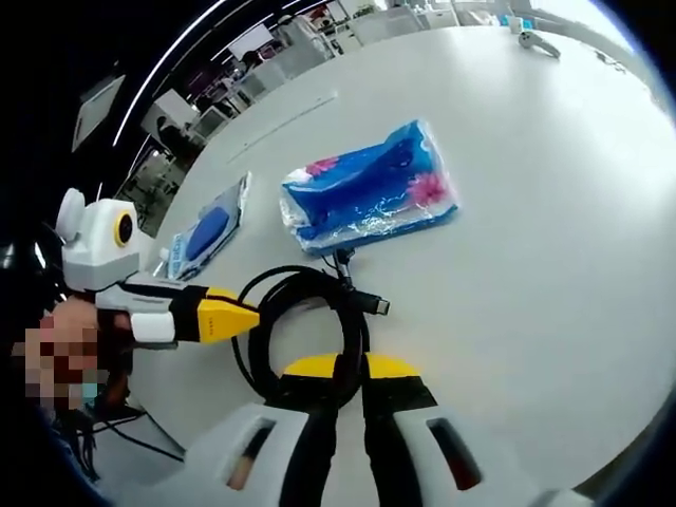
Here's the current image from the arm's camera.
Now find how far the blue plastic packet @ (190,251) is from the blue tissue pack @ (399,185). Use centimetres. Somewhere around 33.1 cm.
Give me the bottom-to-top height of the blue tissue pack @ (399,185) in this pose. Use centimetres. Its top is 4.1 cm up.
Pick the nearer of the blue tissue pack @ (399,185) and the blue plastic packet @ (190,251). The blue tissue pack is closest.
